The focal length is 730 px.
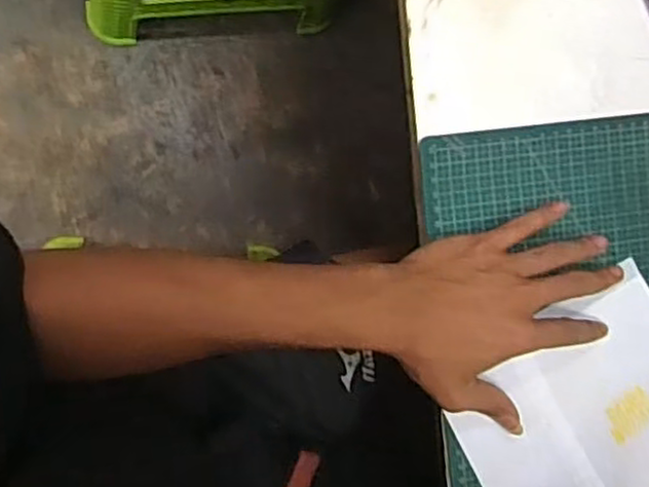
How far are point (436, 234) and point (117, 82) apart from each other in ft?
2.380

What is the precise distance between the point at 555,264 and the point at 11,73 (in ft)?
2.797

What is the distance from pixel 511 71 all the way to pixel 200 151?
69.2 centimetres

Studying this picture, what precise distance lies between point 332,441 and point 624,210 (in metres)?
0.292

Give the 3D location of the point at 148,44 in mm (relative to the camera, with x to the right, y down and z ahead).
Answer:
(-262, -296, 1075)

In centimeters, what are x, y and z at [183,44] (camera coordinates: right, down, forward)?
(-21.2, -29.9, 108.8)

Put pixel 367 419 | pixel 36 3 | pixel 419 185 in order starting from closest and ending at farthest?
1. pixel 419 185
2. pixel 367 419
3. pixel 36 3

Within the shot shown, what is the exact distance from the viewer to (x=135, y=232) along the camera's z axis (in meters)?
1.103

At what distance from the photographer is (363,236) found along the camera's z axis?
113.2 cm

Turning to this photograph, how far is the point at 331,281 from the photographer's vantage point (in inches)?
17.59

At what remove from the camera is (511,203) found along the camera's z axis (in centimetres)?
50.6

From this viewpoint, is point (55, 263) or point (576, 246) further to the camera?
point (576, 246)

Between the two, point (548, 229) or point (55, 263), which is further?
point (548, 229)

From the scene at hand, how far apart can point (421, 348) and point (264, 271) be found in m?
0.110

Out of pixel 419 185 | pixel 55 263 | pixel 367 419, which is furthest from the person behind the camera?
pixel 367 419

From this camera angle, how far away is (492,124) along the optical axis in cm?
49.7

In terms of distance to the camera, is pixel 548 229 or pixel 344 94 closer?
pixel 548 229

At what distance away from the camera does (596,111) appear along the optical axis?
0.514m

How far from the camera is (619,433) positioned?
525 mm

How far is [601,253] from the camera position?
515mm

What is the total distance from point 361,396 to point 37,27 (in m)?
0.749

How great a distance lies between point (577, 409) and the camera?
0.531 m

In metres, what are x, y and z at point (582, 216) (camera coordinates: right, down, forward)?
(0.181, -0.019, 0.517)
